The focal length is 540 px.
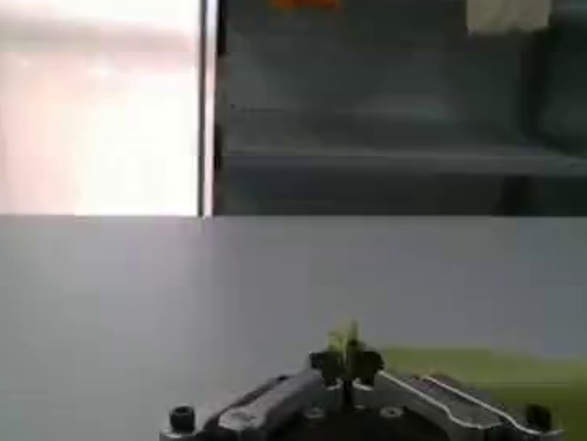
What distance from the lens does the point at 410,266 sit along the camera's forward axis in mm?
477

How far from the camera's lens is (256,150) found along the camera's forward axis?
109.3 cm

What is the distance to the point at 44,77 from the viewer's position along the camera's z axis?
4.993 feet

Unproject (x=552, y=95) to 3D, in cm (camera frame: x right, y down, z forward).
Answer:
(72.7, -35.2, 148.4)

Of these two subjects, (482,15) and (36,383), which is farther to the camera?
(482,15)

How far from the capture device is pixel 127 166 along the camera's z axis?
162.9cm

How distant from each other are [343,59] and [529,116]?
1.896 feet

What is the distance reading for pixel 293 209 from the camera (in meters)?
1.50

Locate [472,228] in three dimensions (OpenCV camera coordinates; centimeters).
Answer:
(19.6, 0.9, 58.1)

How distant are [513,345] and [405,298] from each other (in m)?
0.09

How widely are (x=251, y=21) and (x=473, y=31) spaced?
553 millimetres

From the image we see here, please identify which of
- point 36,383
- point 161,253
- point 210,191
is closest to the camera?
point 36,383

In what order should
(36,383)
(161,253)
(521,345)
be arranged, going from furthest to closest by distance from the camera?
(161,253) → (521,345) → (36,383)

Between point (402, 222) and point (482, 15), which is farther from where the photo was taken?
point (482, 15)

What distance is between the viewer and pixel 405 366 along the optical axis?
0.33 meters

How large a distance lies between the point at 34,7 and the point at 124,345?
4.679ft

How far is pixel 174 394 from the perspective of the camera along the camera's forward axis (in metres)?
0.30

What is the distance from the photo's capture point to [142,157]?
162.4 cm

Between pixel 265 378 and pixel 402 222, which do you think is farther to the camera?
pixel 402 222

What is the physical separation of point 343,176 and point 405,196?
201mm

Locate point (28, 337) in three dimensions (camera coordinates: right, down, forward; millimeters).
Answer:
(-164, 72, 334)

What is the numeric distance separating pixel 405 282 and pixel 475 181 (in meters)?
1.23

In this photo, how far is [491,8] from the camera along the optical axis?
3.545 ft
